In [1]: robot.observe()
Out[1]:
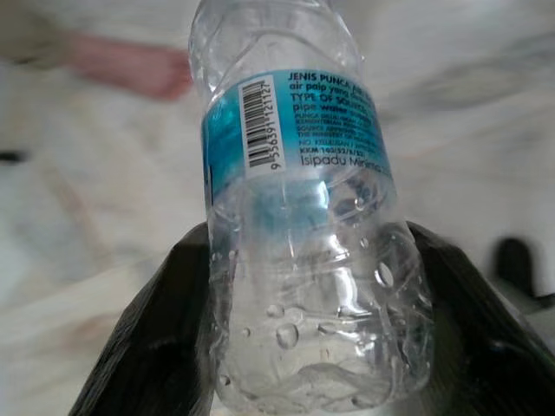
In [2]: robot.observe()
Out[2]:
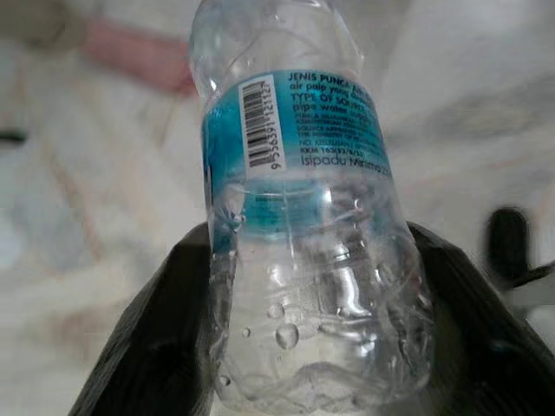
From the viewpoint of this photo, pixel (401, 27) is six hundred seven millimetres away.
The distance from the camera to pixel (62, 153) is seven hundred ninety-nine millimetres.
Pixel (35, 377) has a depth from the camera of eight hundred ten millimetres.
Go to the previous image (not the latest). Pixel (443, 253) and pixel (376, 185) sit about twenty millimetres from each other.
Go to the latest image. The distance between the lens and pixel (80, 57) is seven hundred ninety-four millimetres.
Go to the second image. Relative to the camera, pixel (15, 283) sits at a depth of eight hundred ten millimetres.
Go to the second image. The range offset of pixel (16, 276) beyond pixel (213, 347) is seven hundred thirty-seven millimetres.
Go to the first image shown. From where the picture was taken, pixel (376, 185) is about seventy-eight millimetres away.
